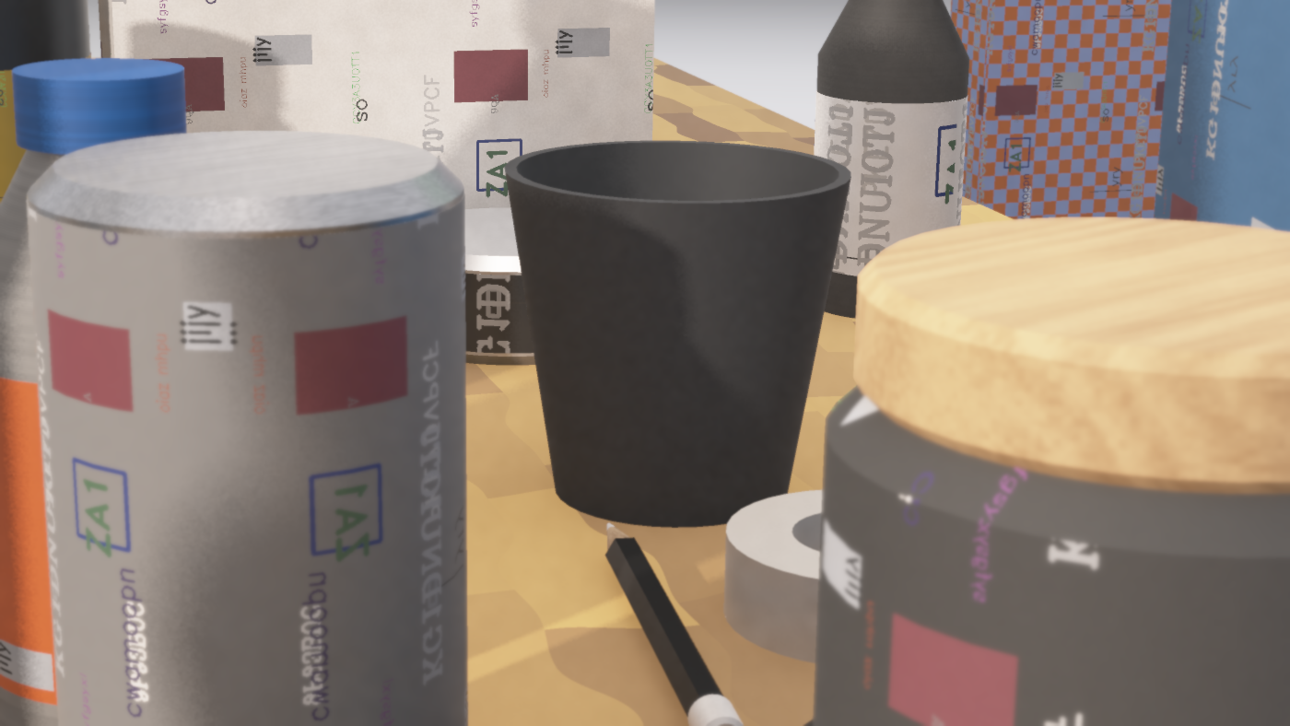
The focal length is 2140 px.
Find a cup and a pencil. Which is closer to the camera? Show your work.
Cup: at (674, 318), depth ≈ 50.9 cm
Pencil: at (668, 635), depth ≈ 44.3 cm
Comparison: 44.3 < 50.9
Answer: pencil
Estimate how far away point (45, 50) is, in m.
0.498
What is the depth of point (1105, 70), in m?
2.610
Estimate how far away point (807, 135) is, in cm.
110.9
